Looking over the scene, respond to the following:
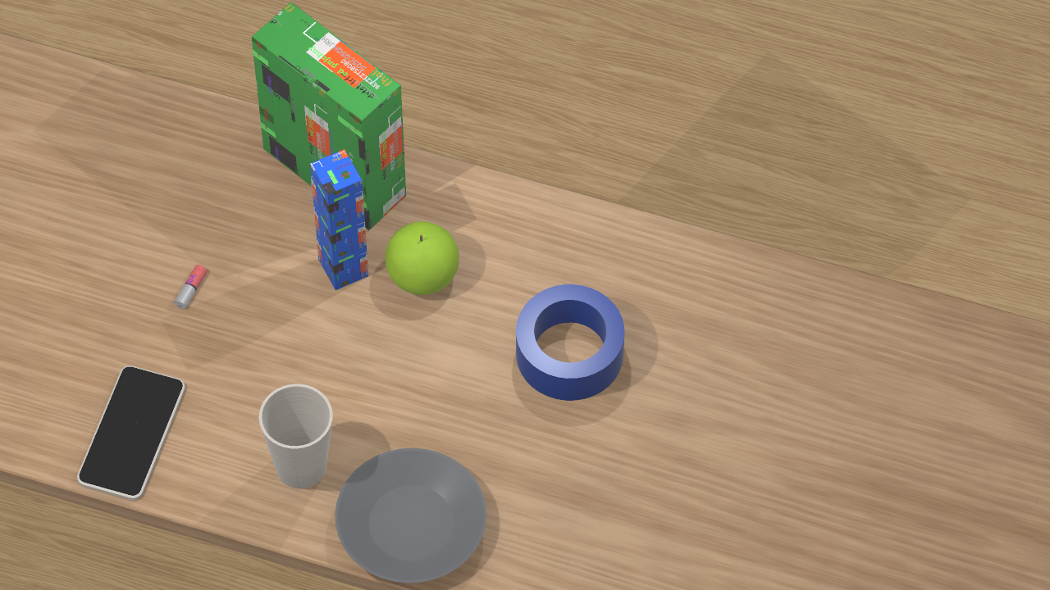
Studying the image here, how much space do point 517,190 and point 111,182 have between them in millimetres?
442

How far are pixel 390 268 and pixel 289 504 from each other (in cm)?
28.1

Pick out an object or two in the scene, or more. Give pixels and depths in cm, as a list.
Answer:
- phone (131, 433): 396.6 cm

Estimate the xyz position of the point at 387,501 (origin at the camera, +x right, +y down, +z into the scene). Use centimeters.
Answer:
(-14.2, 21.3, 393.1)

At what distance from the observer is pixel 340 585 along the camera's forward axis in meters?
4.89

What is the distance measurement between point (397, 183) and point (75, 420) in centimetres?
43.1

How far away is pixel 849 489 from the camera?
12.937 ft

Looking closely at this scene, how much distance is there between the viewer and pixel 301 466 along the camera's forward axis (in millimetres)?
3888

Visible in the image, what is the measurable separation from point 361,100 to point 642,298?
15.09 inches

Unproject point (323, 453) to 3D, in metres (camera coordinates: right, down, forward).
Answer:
(-0.206, 0.163, 3.891)

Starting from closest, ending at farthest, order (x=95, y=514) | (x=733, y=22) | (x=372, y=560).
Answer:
(x=372, y=560)
(x=95, y=514)
(x=733, y=22)

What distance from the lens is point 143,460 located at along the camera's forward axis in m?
3.95

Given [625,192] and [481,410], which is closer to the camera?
[481,410]

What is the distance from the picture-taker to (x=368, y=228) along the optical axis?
4.10m

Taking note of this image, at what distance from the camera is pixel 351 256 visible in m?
4.02

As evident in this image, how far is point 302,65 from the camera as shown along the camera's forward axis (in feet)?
12.95

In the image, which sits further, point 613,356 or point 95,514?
point 95,514

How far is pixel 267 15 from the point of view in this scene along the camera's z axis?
534.6 centimetres
